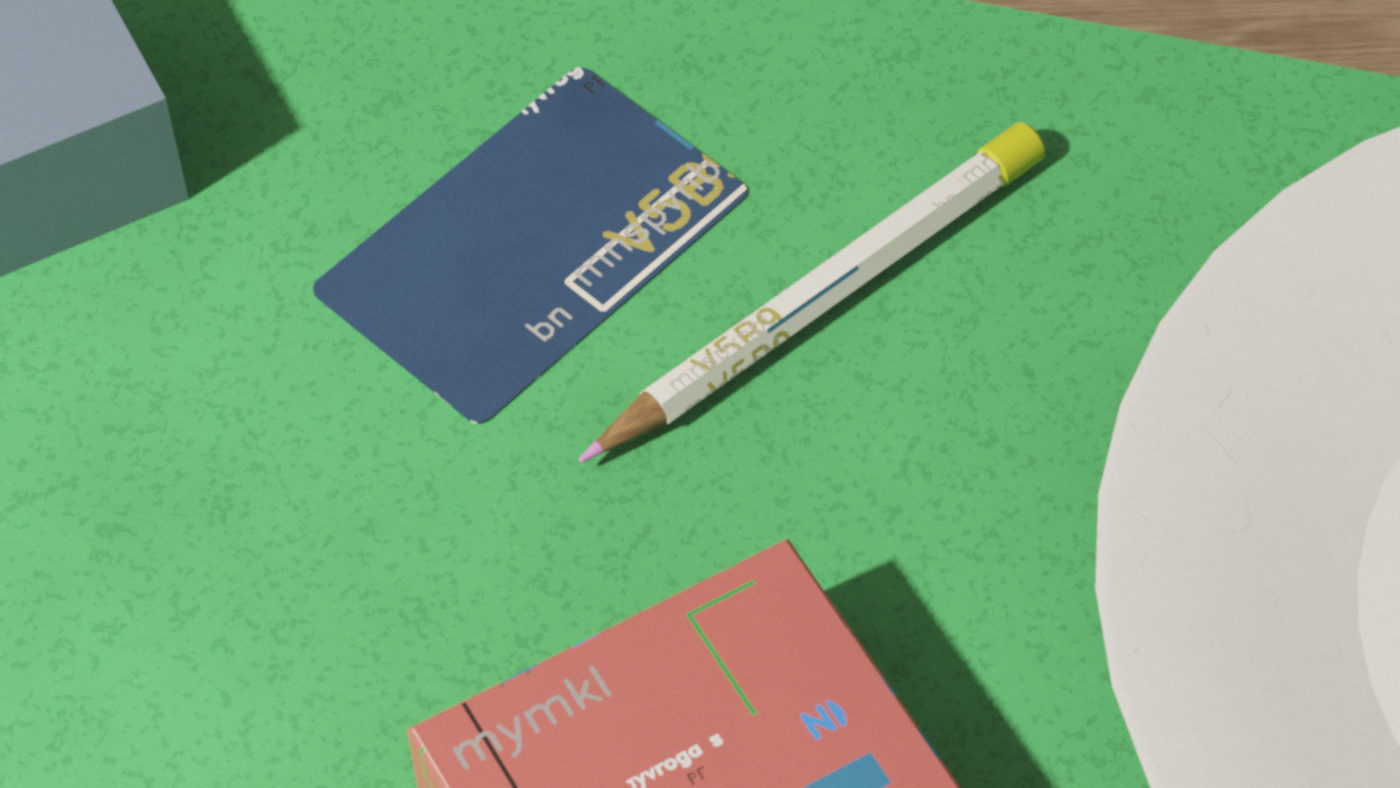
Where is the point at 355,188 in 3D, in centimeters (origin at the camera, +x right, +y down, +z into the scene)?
(-7.7, -4.6, 81.7)

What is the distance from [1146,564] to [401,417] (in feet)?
0.537

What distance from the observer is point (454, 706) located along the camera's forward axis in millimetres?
711

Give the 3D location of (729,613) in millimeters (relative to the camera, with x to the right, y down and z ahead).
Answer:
(6, 43, 721)

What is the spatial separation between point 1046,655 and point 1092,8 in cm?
130.3

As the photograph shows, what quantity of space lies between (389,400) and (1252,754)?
7.90 inches

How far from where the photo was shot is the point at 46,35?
2.614ft

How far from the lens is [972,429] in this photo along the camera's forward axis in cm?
77.8

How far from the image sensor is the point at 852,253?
79.3 centimetres

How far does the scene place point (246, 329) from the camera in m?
0.796

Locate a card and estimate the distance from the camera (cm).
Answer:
[529, 244], 80.7 cm

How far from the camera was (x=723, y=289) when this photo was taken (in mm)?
800

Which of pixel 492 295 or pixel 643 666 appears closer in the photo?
pixel 643 666

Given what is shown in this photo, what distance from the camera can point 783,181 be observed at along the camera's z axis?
2.677ft

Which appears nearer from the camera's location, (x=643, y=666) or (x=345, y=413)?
(x=643, y=666)

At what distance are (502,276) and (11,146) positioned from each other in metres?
0.110

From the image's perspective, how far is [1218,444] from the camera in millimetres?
757

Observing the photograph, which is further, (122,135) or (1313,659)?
(122,135)
